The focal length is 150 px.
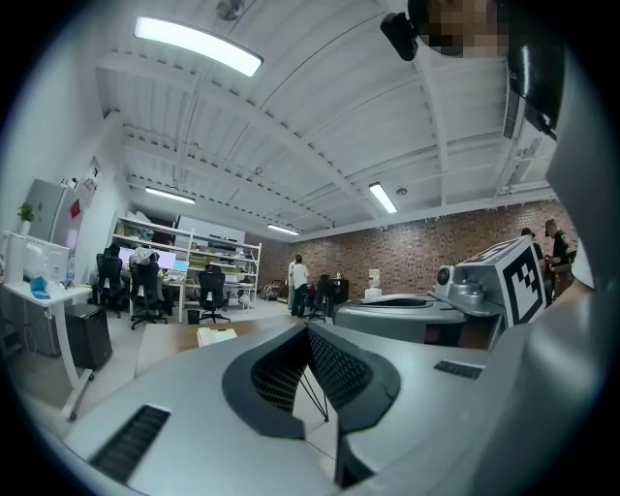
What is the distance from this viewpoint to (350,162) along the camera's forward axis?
2171 mm

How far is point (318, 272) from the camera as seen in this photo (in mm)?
4625

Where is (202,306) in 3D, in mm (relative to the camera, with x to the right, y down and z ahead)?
(-1821, 1053, 2106)

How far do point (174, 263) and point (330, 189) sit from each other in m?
3.589

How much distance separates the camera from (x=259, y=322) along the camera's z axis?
92.2cm

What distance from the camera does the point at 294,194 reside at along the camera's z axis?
3.253 m

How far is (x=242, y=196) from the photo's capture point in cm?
335.9

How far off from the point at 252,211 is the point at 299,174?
90.68 inches

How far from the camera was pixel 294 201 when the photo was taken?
3.584 m

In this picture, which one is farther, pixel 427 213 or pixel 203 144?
pixel 427 213

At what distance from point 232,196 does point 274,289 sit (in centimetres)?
369.7

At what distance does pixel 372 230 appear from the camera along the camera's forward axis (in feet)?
12.135

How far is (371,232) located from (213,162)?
3.880 meters

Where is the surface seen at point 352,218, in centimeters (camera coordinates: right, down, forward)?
(132.0, -83.0, 429.4)

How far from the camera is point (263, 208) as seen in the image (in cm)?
404.9

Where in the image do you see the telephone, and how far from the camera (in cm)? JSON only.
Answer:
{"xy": [217, 337], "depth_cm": 46.7}

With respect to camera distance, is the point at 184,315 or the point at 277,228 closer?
the point at 184,315
